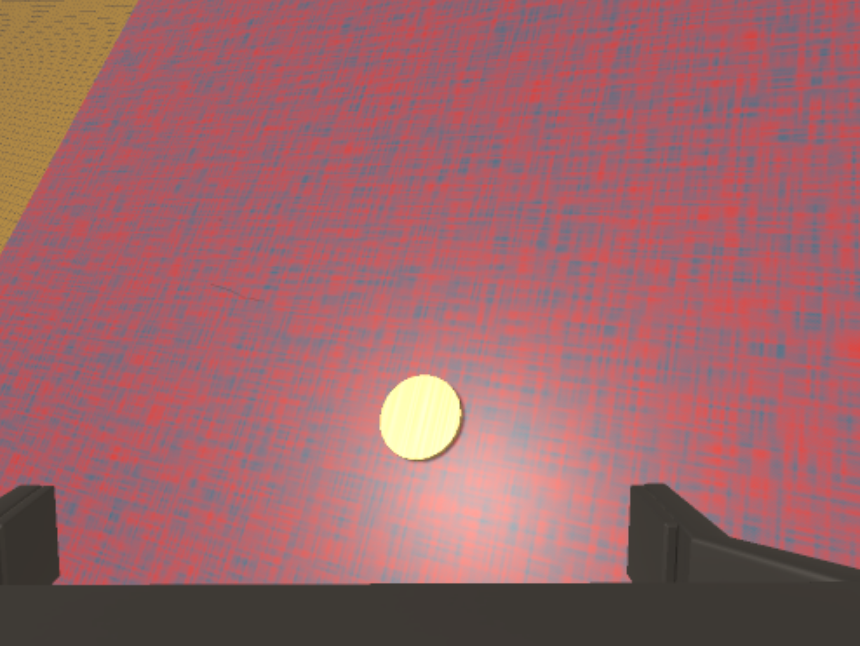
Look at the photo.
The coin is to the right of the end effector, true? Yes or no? yes
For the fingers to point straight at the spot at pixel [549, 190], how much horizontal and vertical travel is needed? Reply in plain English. Shift it 59 millimetres to the right and 66 millimetres up.
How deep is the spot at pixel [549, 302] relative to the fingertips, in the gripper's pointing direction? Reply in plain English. 79 millimetres or so.
